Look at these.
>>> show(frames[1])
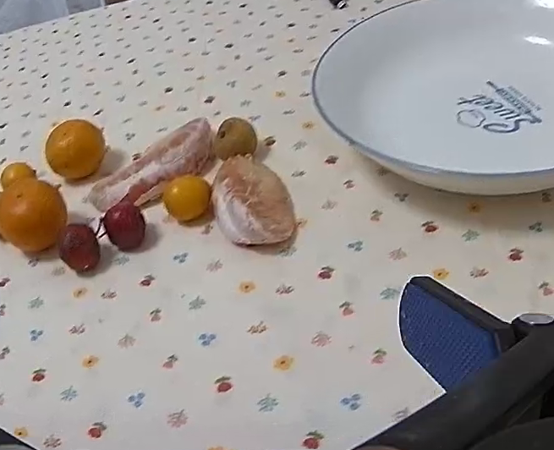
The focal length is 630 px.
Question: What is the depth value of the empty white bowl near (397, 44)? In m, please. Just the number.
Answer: 0.398

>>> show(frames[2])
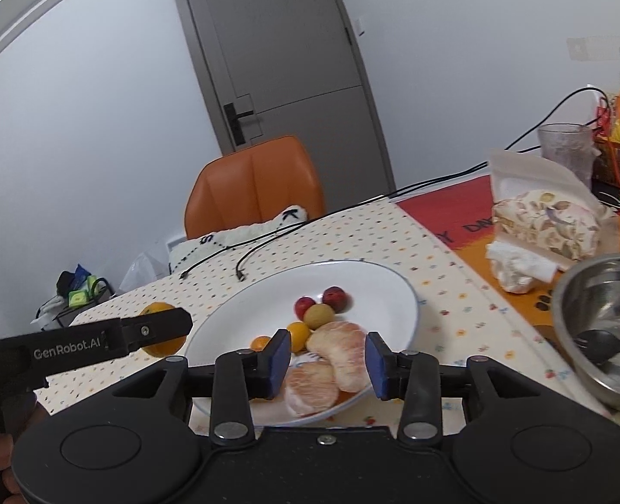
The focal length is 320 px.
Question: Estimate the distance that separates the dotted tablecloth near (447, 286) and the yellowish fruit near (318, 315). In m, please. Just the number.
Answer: 0.129

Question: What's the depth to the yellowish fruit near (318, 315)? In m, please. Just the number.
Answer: 0.282

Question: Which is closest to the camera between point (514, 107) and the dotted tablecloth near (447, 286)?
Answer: dotted tablecloth near (447, 286)

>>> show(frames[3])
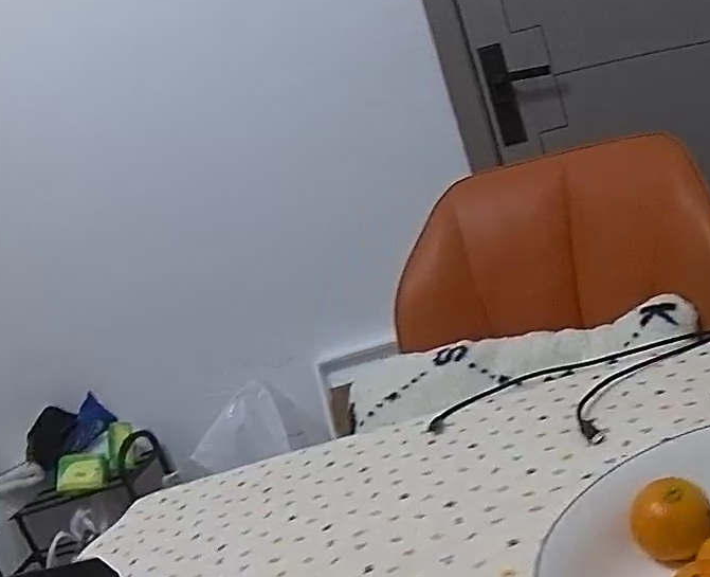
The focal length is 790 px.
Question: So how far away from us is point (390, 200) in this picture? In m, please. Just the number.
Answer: 1.851

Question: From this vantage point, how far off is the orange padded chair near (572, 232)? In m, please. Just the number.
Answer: 1.023

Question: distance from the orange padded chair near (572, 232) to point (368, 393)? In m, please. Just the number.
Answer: 0.346

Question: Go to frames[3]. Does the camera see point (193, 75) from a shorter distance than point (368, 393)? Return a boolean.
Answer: false

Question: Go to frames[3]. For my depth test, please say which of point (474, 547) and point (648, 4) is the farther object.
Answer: point (648, 4)

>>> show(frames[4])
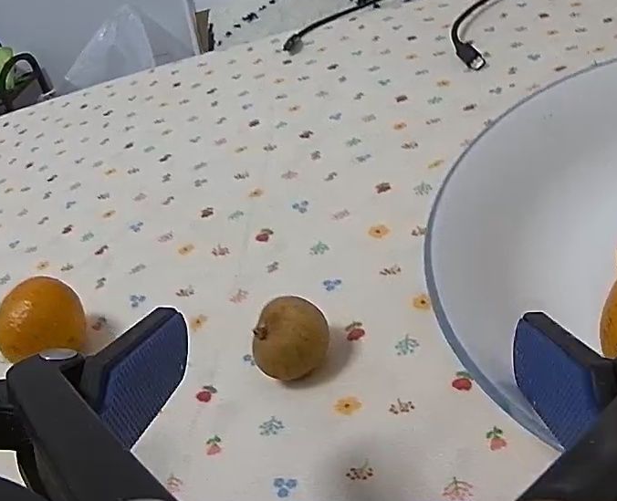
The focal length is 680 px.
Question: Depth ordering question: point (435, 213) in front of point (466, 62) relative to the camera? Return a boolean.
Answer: true

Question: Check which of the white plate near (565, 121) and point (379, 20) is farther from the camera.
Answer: point (379, 20)

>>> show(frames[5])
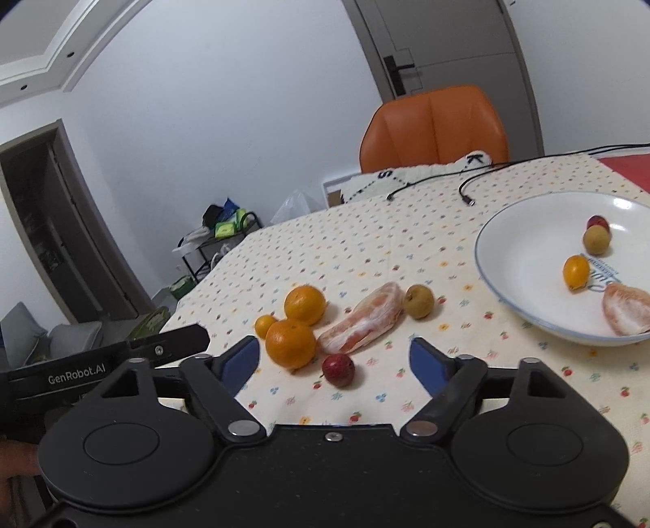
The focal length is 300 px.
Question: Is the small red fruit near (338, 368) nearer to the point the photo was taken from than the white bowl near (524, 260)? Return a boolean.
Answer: true

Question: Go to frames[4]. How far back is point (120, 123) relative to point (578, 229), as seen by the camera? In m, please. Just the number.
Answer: 0.233

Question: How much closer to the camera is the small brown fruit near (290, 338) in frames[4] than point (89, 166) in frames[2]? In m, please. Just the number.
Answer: 1.309

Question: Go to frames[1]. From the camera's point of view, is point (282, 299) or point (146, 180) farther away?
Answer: point (146, 180)

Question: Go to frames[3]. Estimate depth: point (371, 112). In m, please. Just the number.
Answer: 1.819

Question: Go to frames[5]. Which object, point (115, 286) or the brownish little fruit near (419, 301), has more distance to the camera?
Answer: point (115, 286)

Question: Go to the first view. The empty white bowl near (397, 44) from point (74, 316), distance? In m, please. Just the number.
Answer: 0.261

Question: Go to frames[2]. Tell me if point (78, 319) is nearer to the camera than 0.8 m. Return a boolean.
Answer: true

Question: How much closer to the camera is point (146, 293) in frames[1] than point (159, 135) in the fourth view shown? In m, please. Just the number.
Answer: 0.116

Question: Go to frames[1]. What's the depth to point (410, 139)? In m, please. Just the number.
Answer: 0.351

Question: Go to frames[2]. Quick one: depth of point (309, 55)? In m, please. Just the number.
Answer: 1.518

